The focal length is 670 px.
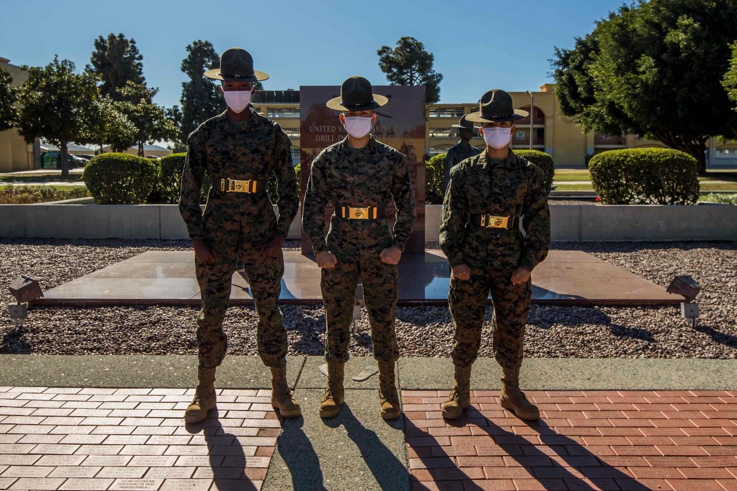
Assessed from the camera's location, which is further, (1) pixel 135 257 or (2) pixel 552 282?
(1) pixel 135 257

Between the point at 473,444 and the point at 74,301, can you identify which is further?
the point at 74,301

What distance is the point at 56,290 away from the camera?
7009 mm

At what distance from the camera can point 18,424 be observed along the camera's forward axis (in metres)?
3.80

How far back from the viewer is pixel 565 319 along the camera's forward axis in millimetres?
6057

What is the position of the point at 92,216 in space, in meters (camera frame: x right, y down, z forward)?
(-4.75, -0.51, 11.47)

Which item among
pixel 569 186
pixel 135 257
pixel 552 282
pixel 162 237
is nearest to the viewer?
pixel 552 282

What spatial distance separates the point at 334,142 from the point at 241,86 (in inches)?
205

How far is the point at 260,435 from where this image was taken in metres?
3.69

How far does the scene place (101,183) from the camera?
12.0 meters

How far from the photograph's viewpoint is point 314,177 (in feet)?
12.8

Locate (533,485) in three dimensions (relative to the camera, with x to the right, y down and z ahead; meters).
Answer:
(0.78, 1.13, 3.16)

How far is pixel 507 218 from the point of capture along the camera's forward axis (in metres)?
3.78

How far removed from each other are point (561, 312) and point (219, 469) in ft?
12.9

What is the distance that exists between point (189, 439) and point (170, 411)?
0.44m

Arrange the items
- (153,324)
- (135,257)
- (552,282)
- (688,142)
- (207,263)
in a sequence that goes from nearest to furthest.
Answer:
1. (207,263)
2. (153,324)
3. (552,282)
4. (135,257)
5. (688,142)

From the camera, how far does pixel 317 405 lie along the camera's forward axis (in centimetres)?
414

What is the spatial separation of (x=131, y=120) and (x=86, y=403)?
151ft

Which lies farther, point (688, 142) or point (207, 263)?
point (688, 142)

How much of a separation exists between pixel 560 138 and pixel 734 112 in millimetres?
36916

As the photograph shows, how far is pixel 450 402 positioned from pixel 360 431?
57cm

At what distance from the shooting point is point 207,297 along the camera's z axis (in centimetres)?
386

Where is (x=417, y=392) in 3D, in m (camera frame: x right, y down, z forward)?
(0.32, 0.96, 4.34)
